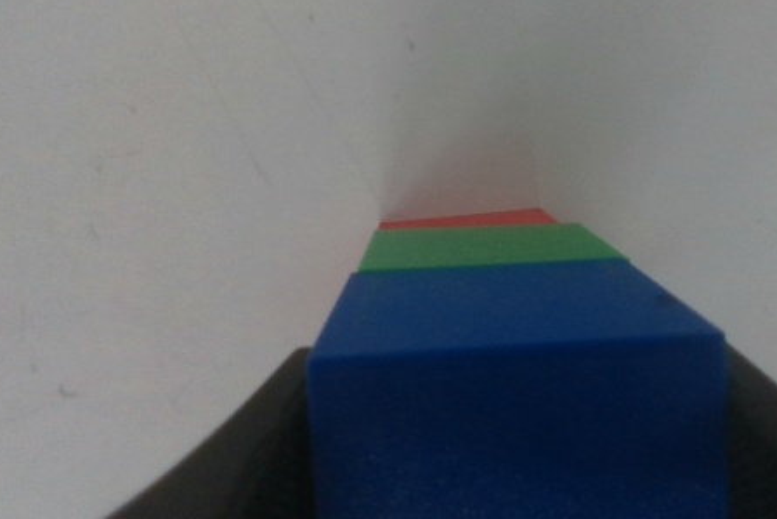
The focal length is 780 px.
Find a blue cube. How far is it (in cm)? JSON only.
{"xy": [519, 381], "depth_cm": 10.7}
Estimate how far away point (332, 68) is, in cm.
22.7
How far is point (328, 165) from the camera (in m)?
0.231
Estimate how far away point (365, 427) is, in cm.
10.4
